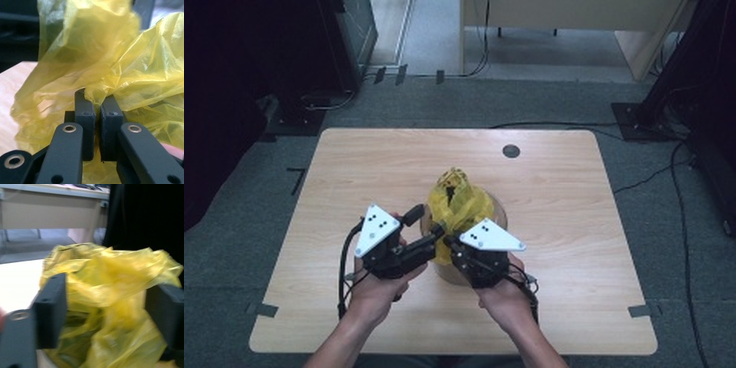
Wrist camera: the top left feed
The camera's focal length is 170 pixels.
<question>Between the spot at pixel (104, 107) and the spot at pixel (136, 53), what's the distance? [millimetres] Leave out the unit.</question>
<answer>54</answer>
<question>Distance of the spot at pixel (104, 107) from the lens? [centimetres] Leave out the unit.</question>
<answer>9.0</answer>
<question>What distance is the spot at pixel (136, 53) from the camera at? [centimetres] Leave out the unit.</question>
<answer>12.1</answer>
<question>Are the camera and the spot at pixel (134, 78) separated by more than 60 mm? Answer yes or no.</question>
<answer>Yes.</answer>
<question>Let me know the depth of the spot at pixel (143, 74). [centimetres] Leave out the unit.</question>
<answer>12.0</answer>
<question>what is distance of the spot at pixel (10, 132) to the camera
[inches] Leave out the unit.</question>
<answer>12.8</answer>
